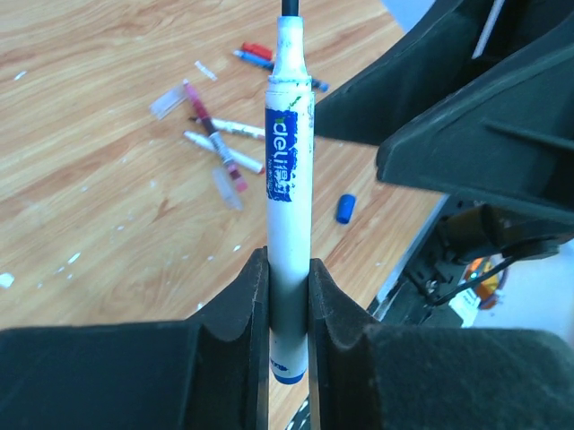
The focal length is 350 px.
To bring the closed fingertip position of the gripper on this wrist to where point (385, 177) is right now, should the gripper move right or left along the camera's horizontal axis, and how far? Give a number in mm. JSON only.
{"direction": "right", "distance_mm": 27}

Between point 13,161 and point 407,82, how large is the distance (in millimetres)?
271

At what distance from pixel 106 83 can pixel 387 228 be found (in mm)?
324

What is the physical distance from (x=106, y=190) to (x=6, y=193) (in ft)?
0.205

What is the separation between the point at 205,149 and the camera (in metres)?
0.329

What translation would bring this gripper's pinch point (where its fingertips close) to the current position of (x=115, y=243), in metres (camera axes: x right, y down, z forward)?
(-0.135, 0.001, 0.118)

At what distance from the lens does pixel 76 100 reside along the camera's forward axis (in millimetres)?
285

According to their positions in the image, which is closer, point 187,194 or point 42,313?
point 42,313

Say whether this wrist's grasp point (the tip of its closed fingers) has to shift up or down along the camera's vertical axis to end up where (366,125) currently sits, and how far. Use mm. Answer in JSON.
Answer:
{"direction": "up", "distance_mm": 58}

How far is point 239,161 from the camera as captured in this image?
1.105 ft

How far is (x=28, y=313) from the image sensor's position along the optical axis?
22.8 centimetres

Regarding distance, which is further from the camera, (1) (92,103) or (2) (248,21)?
(2) (248,21)

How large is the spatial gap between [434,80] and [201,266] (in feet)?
0.729

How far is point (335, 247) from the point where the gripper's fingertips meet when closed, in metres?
0.224

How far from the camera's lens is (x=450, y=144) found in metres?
0.098

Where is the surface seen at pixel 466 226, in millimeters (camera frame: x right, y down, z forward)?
(204, 9, 408)

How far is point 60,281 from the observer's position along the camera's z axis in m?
0.242

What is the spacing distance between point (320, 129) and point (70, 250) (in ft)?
0.696

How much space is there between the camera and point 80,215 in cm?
26.1

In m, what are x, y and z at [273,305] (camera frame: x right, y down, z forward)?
(-0.007, 0.031, 0.124)

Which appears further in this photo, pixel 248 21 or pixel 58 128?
pixel 248 21

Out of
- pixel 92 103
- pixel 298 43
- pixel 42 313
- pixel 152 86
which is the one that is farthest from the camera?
pixel 152 86

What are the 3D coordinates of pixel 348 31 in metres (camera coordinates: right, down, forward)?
(0.080, -0.269, 0.500)

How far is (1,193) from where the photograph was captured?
0.241 meters

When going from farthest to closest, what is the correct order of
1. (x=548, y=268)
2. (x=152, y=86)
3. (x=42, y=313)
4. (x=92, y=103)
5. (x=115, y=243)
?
(x=548, y=268)
(x=152, y=86)
(x=92, y=103)
(x=115, y=243)
(x=42, y=313)

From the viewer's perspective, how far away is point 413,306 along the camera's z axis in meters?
0.395
